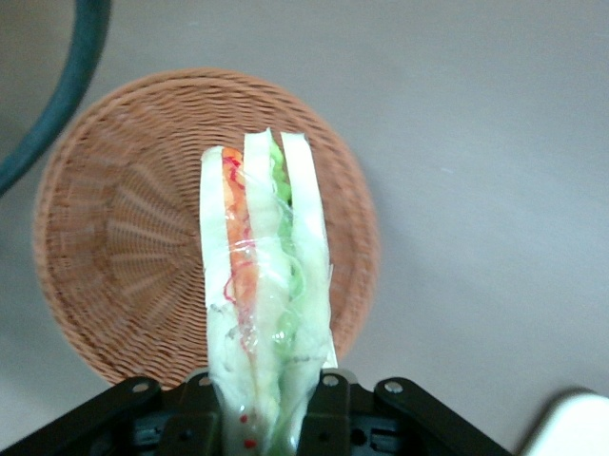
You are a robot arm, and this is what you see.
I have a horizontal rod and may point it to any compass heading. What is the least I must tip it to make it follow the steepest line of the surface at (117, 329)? 56°
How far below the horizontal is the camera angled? 81°
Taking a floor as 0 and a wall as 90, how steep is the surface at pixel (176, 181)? 8°
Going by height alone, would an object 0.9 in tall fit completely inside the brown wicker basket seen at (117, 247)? yep
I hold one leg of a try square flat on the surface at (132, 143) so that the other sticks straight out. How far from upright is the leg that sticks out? 57°
